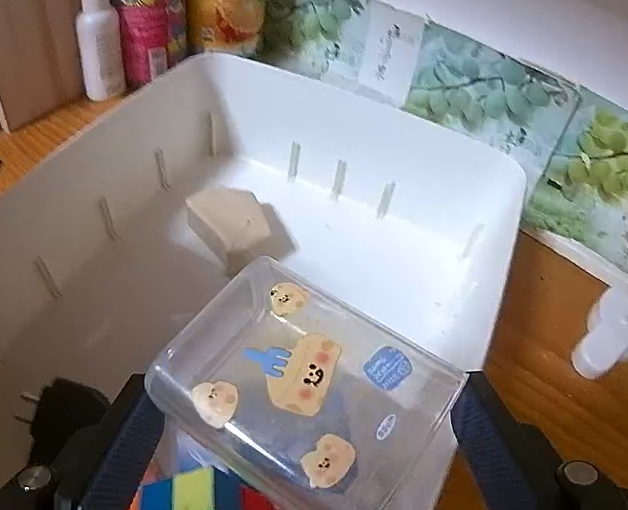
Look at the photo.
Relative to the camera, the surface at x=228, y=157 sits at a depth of 37.7cm.
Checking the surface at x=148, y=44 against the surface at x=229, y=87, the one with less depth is the surface at x=229, y=87.
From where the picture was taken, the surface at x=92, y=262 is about 29.2cm away.
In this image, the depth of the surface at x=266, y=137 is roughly 35.4cm.
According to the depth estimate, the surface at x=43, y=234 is 24.5cm from the camera.
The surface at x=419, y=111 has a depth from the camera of 46.5cm.
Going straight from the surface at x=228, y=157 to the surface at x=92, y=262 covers 14.4cm.
